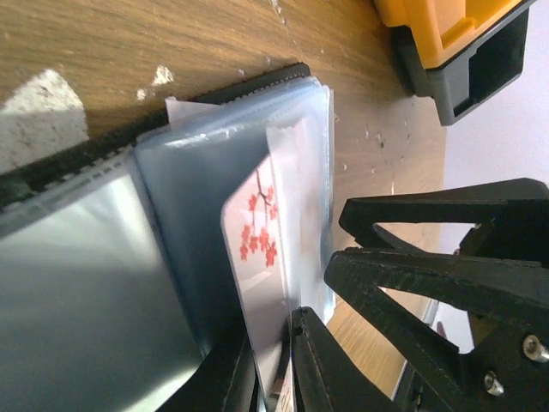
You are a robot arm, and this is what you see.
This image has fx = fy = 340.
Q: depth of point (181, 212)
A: about 0.071 m
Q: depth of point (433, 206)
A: about 0.136 m
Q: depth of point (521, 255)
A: about 0.138 m
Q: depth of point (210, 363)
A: about 0.064 m
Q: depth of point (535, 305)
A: about 0.087 m
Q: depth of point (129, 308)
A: about 0.065 m
